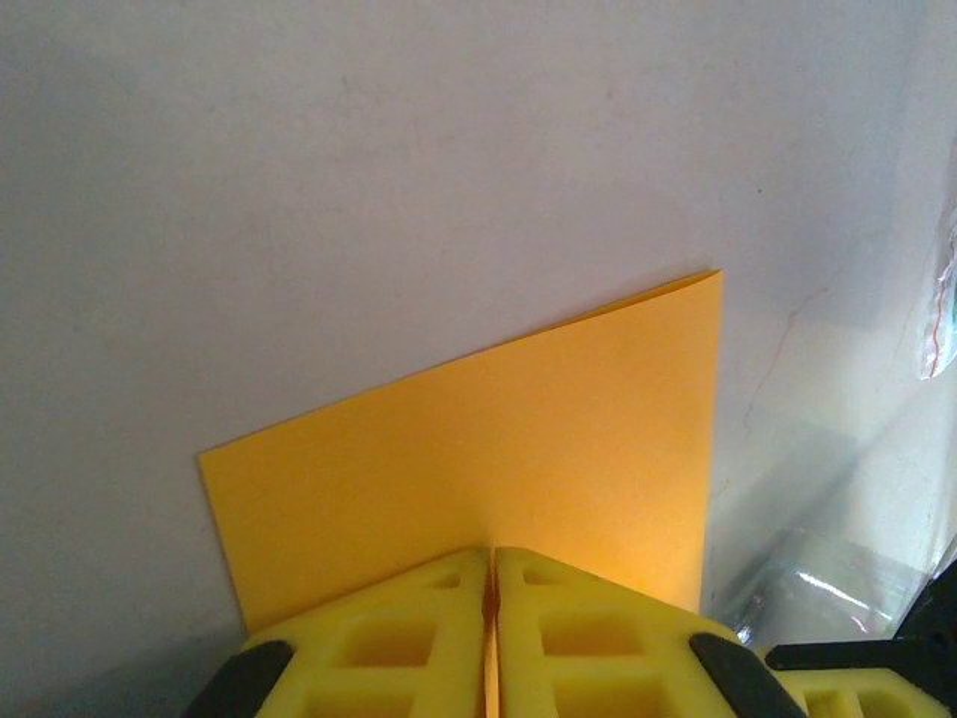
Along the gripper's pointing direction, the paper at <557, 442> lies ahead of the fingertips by 0.013 m.
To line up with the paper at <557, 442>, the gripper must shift right.
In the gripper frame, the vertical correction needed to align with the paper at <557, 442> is 0.017 m up.
